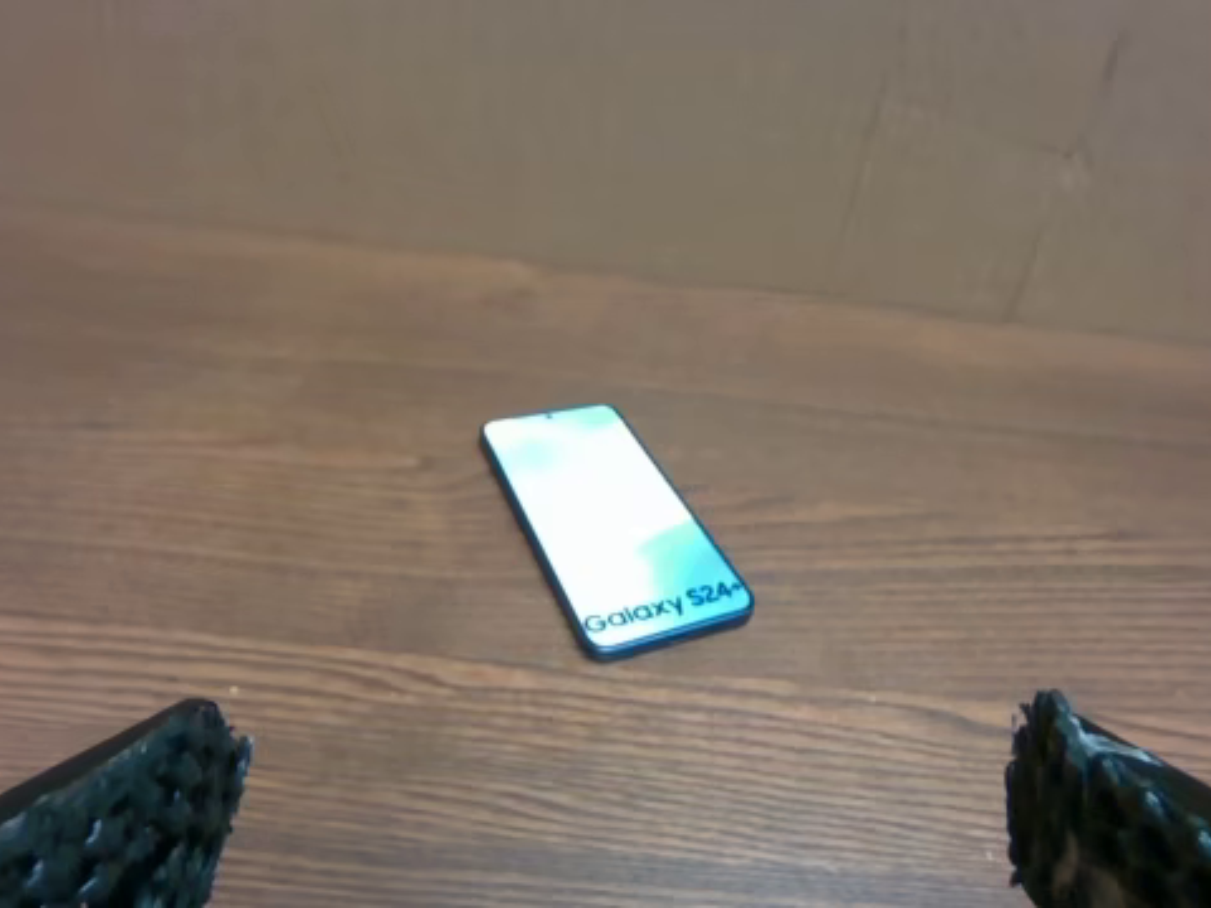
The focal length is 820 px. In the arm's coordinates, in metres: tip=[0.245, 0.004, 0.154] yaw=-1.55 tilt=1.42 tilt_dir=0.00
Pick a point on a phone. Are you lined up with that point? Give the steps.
Phone: pixel (614, 528)
Spot straight below the gripper: below the image
Error right in the image ≈ 0.012 m
Error up in the image ≈ 0.221 m
Image right, in the arm's axes = (cos(yaw), sin(yaw)) = (cos(-1.55), sin(-1.55)) = (0.021, -1.000)
Image up, in the arm's axes = (-sin(yaw), cos(yaw)) = (1.000, 0.021)
Move = error right × image right + error up × image up = 0.012 × (0.021, -1.000) + 0.221 × (1.000, 0.021) = (0.221, -0.007) m
Target = tip + move = (0.245, 0.004) + (0.221, -0.007) = (0.466, -0.003) m
Length of the move = √(0.221² + (-0.007)²) = 0.221 m
Lined up (within 0.02 m)? 0.221 ≥ 0.02, so no
